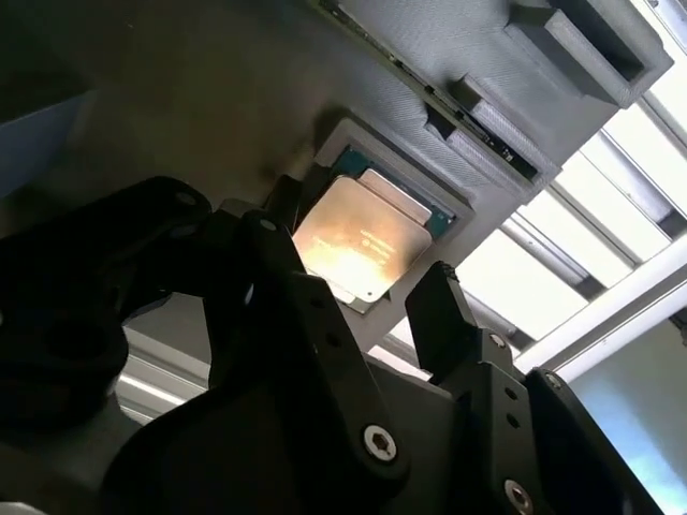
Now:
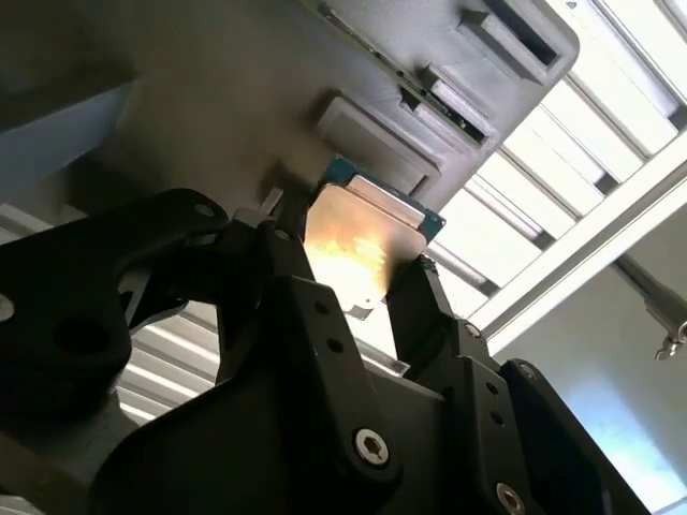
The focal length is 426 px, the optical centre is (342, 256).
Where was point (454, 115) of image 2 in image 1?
[497, 144]
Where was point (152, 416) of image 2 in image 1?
hidden
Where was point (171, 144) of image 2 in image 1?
[136, 171]
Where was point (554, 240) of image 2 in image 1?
[605, 289]
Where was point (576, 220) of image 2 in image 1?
[634, 267]
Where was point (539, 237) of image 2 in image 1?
[585, 284]
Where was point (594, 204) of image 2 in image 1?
[658, 249]
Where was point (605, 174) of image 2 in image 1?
[673, 212]
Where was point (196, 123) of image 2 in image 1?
[167, 147]
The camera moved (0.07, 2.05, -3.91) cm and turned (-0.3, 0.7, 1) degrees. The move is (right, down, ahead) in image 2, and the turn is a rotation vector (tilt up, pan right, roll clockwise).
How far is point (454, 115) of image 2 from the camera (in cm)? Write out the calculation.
Match in image 1: (497, 144)
Lens distortion: small
With the camera's turn undone = (497, 144) rotated by (0.3, -0.7, -1) degrees = (489, 139)
Parallax in x = 489 - 454 = 35 px
Pixels from centre = 489 - 342 = 147 px
Depth = (focal length * move right - pixels from centre * move ahead) / parallax = (426 * 0.07 - 147 * (-3.91)) / 35 = (29.82 - (-574.77)) / 35 = 604.59 / 35 = 17.3 cm
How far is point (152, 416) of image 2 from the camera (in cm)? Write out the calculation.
Match in image 1: hidden, so can't triangulate
Estimated depth ≈ 29.7 cm
